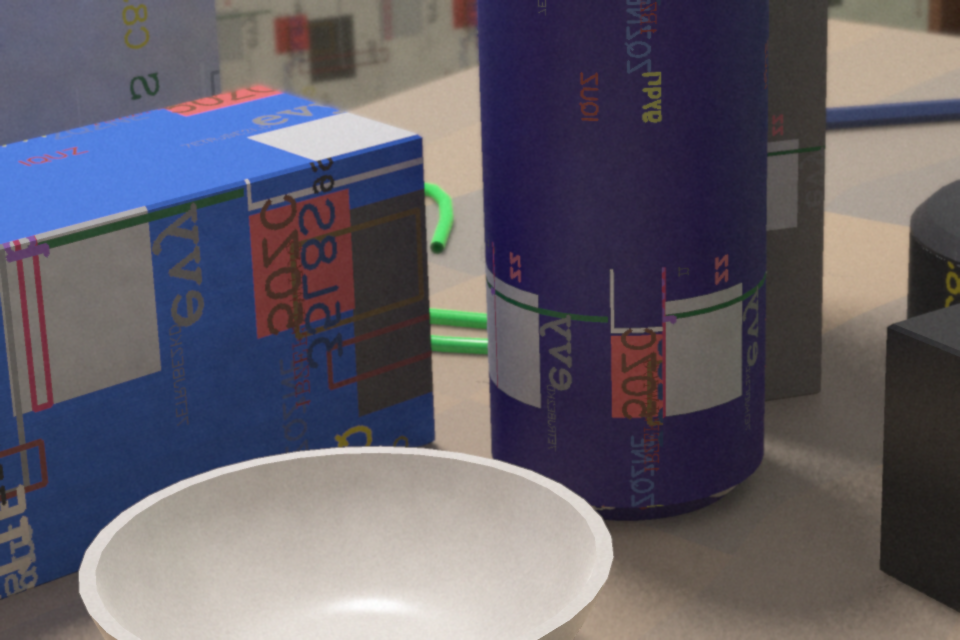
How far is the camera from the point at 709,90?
1.579 feet

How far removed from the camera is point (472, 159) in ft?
2.530

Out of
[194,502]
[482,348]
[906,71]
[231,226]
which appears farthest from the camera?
[906,71]

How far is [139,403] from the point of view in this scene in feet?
1.643

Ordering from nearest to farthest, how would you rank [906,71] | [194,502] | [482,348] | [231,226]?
[194,502] < [231,226] < [482,348] < [906,71]

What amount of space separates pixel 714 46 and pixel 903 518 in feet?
0.333

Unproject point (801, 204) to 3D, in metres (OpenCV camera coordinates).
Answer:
(0.075, -0.027, 0.560)

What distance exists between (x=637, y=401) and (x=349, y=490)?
64mm

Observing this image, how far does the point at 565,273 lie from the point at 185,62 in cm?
15.9

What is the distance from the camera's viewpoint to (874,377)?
588 mm

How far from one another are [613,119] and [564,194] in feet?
0.064

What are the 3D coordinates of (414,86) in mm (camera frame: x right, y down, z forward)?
(-103, -368, 3782)

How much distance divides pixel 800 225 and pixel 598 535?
143 millimetres

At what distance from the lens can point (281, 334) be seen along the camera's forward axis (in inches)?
20.51

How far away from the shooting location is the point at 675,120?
48.0 centimetres

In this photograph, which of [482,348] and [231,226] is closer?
[231,226]

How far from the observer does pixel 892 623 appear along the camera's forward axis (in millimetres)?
470

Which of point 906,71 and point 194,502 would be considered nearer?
point 194,502

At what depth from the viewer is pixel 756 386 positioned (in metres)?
0.518

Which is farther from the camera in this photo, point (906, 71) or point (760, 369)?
point (906, 71)

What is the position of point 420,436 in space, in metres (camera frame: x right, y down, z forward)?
(-0.014, 0.027, 0.555)

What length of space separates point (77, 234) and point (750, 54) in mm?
140

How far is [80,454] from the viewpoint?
0.494 m
